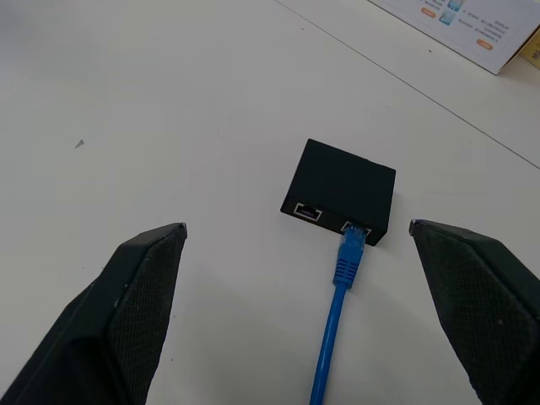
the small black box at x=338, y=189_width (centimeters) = 5.4
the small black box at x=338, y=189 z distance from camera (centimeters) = 17.9
